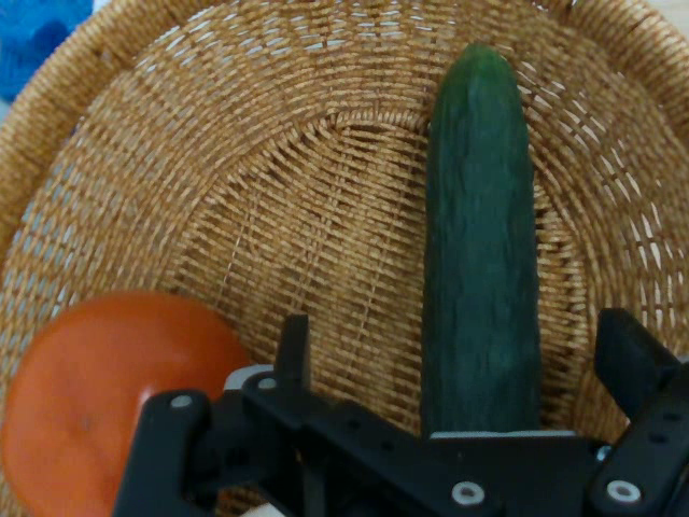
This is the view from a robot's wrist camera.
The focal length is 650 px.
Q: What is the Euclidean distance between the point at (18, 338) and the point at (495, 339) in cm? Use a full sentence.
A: The point at (18, 338) and the point at (495, 339) sit about 18 cm from each other.
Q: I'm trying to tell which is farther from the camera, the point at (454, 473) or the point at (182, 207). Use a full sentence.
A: Given the point at (454, 473) and the point at (182, 207), the farther one from the lens is the point at (182, 207).
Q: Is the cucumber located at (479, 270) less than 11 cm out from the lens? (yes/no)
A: no
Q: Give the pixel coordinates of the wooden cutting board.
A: I don't see a wooden cutting board.
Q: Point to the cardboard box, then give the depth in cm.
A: This photo doesn't show any cardboard box.
